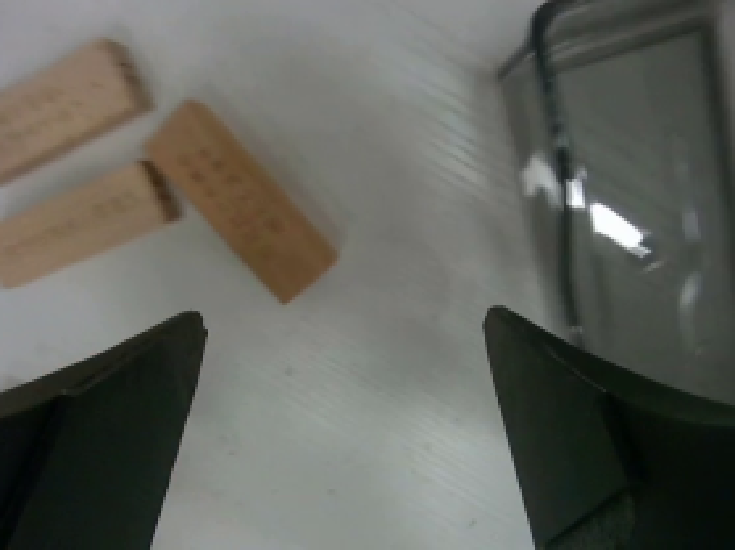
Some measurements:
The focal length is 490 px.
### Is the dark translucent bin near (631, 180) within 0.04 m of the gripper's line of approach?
no

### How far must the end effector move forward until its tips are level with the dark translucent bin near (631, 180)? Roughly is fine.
0.05 m

